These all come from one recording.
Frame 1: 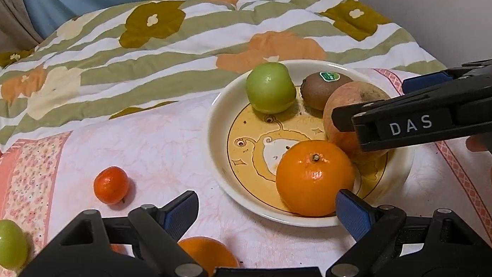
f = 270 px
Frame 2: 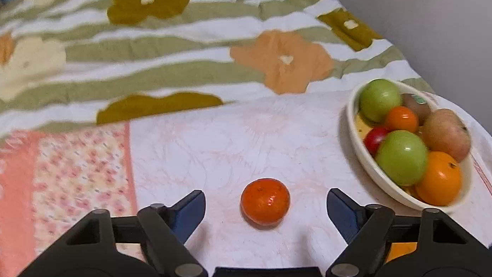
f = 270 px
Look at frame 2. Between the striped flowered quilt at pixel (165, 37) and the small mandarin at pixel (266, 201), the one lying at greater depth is the striped flowered quilt.
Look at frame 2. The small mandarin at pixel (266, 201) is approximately 39 millimeters in width.
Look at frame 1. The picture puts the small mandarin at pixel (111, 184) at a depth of 213 millimeters.
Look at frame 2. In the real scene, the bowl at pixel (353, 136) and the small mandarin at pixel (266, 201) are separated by 117 millimeters, point to point.
